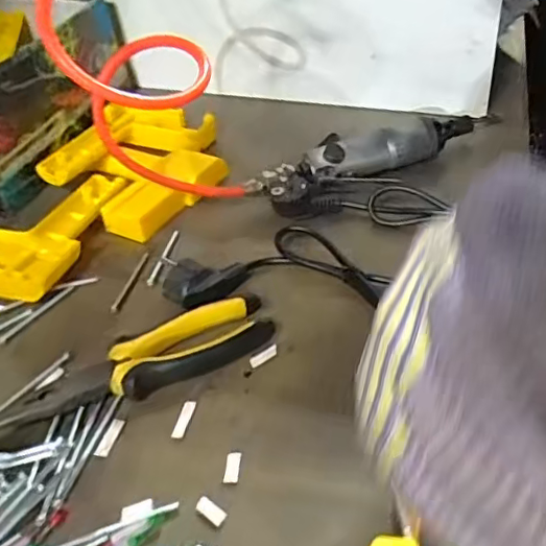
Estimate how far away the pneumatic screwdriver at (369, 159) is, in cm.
57.5
